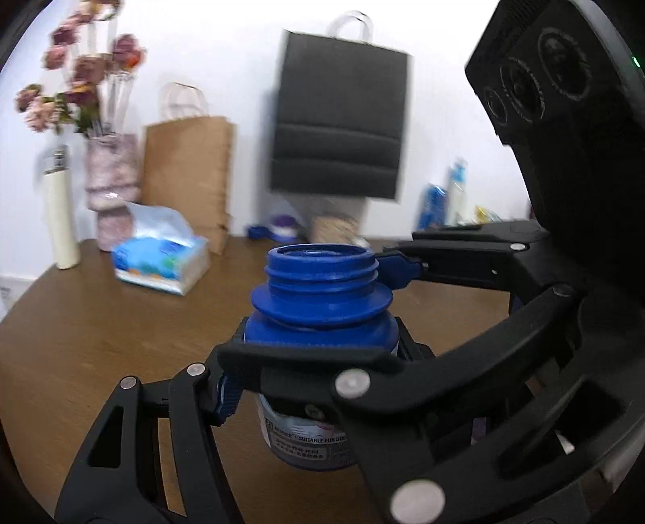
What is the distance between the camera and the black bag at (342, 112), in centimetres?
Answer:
In this image, the depth of the black bag at (342, 112) is roughly 38.2 centimetres.
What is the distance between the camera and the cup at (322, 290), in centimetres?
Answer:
In this image, the depth of the cup at (322, 290) is roughly 7.7 centimetres.
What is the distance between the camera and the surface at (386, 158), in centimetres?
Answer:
In this image, the depth of the surface at (386, 158) is roughly 42.8 centimetres.
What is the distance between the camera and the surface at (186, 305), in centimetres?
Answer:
In this image, the depth of the surface at (186, 305) is roughly 28.7 centimetres.
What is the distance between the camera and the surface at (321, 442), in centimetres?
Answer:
In this image, the depth of the surface at (321, 442) is roughly 7.7 centimetres.
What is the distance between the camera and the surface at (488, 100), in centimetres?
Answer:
In this image, the depth of the surface at (488, 100) is roughly 7.3 centimetres.
